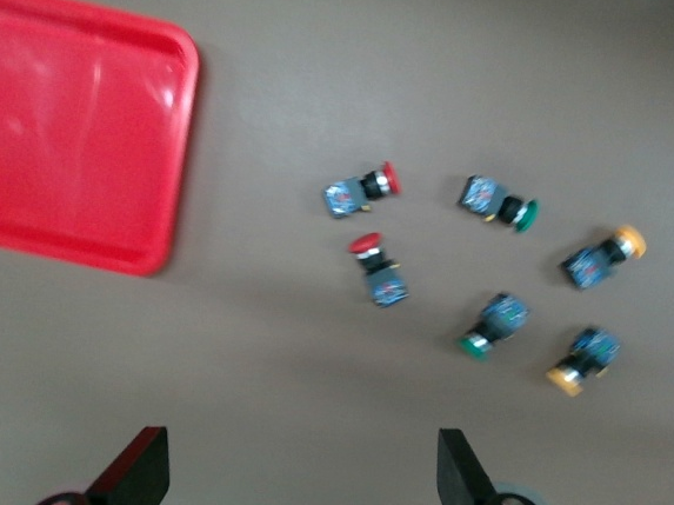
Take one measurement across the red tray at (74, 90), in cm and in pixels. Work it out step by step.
Real size ≈ 26.1 cm
Edges: (38, 253), (80, 2)
Size in pixels = √((80 − 38)² + (253 − 2)²) = 254 px
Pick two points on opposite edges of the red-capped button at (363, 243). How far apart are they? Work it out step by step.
Real size ≈ 3.8 cm
Edges: (348, 250), (381, 237)
Size in pixels = √((381 − 348)² + (250 − 237)²) = 35 px
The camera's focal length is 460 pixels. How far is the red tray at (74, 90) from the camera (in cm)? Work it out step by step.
Depth = focal length × real size ÷ size in pixels = 460 × 26.1 ÷ 254 = 47.3 cm
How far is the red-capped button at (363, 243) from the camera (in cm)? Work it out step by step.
Depth = focal length × real size ÷ size in pixels = 460 × 3.8 ÷ 35 = 49.9 cm
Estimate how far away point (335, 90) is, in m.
0.496
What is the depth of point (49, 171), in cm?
50.3
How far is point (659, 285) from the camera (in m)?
0.531
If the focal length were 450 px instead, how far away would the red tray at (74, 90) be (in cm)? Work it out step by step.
Depth = focal length × real size ÷ size in pixels = 450 × 26.1 ÷ 254 = 46.2 cm
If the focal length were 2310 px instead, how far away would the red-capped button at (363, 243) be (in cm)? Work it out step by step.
Depth = focal length × real size ÷ size in pixels = 2310 × 3.8 ÷ 35 = 250.8 cm
